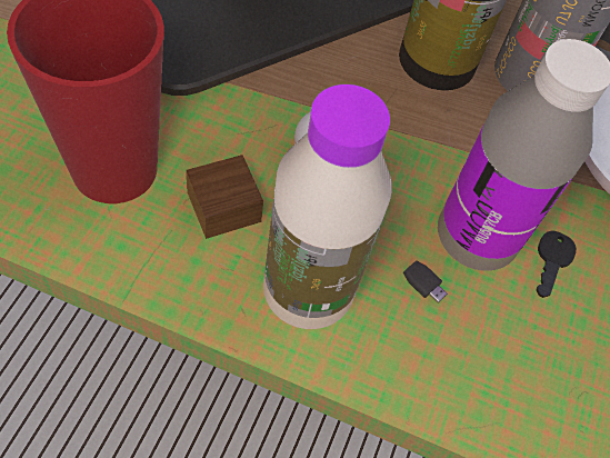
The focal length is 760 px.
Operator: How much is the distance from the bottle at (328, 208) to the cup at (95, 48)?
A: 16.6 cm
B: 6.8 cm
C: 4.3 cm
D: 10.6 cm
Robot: A: 16.6 cm
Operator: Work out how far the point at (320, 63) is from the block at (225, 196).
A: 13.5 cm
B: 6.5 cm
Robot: A: 13.5 cm
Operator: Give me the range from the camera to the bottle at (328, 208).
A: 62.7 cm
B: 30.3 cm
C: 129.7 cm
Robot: B: 30.3 cm
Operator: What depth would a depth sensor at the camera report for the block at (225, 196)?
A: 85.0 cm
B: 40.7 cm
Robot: B: 40.7 cm
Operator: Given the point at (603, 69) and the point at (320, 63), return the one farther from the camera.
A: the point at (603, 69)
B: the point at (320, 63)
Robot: B: the point at (320, 63)
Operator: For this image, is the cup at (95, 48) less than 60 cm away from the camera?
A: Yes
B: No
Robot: A: Yes
